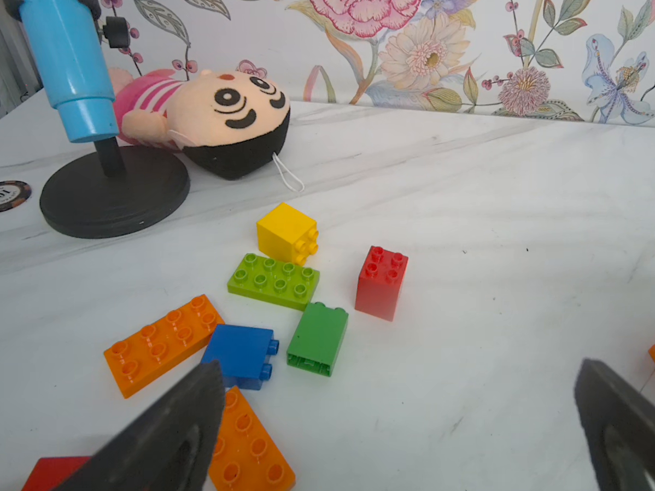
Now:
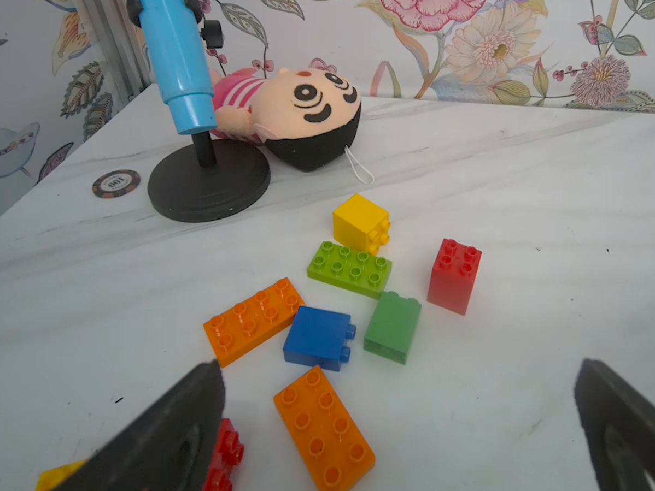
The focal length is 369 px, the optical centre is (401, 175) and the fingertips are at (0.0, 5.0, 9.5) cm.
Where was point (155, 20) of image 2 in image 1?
[39, 15]
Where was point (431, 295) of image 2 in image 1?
[358, 303]
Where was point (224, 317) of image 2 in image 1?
[129, 342]
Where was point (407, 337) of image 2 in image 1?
[333, 348]
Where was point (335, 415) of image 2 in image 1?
[252, 437]
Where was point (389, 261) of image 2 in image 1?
[316, 271]
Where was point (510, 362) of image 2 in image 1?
[435, 364]
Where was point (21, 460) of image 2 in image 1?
out of view
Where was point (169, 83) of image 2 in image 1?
[58, 85]
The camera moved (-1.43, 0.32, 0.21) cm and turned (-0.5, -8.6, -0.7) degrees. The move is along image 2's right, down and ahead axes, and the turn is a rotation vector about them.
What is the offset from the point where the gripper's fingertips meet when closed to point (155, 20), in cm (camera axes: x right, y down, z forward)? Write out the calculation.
Match in image 1: (39, 15)
Lens distortion: small
Without the rotation = (39, 15) rotated by (0.5, 8.6, 0.7) degrees = (135, 27)
Parallax in x = 135 - 155 = -20 px
Pixels from centre = 135 - 401 = -266 px
Depth = (focal length · move right - pixels from centre · move ahead) / parallax = (369 · (-1.43) - (-266) · 0.21) / (-20) = (-527.67 - (-55.86)) / (-20) = -471.81 / (-20) = 23.6 cm
Right of the camera ≈ -15.8 cm
Down from the camera ≈ -9.3 cm
From the fingertips = (right, down, depth) - fingertips = (-15.8, -9.3, 23.6) - (0.0, 5.0, 9.5) = (-15.8, -14.3, 14.1) cm
Between the fingers? no
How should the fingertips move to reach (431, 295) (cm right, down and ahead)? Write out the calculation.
Match in image 1: (358, 303)
Lens distortion: small
Without the rotation = (358, 303) rotated by (0.5, 8.6, 0.7) degrees = (412, 298)
Parallax in x = 412 - 431 = -19 px
Pixels from centre = 412 - 401 = 11 px
Depth = (focal length · move right - pixels from centre · move ahead) / parallax = (369 · (-1.43) - 11 · 0.21) / (-19) = (-527.67 - 2.31) / (-19) = -529.98 / (-19) = 27.9 cm
Right of the camera ≈ 2.3 cm
Down from the camera ≈ 8.5 cm
From the fingertips = (right, down, depth) - fingertips = (2.3, 8.5, 27.9) - (0.0, 5.0, 9.5) = (2.3, 3.5, 18.4) cm
Between the fingers? no
